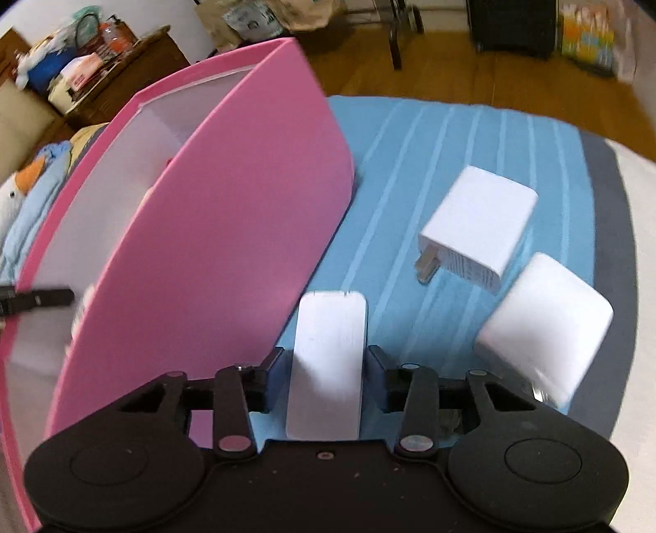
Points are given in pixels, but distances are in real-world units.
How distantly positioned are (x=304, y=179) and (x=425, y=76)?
3.501 feet

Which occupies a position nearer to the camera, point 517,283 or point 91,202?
point 517,283

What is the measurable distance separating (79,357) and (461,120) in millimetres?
285

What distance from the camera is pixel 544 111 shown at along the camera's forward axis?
0.705 metres

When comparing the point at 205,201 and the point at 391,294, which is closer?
the point at 205,201

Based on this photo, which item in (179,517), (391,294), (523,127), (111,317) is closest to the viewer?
(179,517)

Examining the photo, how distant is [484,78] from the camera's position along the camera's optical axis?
0.840m

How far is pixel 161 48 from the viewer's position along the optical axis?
0.773 m

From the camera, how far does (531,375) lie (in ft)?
0.299

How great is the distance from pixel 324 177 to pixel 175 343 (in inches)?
4.39

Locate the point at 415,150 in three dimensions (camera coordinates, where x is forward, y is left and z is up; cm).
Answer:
(21.6, -6.6, 8.9)

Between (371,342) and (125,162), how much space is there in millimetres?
268

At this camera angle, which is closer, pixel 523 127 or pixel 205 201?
pixel 205 201

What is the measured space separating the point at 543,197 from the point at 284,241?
161 mm

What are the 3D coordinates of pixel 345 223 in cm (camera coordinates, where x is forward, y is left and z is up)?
(19.8, -1.1, 2.8)

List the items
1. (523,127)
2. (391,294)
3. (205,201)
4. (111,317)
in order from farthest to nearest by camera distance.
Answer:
(523,127) > (391,294) > (205,201) > (111,317)

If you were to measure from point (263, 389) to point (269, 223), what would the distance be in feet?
0.242

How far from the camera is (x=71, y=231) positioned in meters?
0.205

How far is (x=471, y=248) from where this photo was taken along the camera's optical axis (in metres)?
0.142

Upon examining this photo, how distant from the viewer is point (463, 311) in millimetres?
145

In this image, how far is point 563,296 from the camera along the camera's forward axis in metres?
0.099

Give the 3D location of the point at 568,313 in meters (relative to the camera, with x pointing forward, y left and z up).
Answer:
(0.094, -0.096, -0.017)

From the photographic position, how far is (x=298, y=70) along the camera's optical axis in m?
0.123
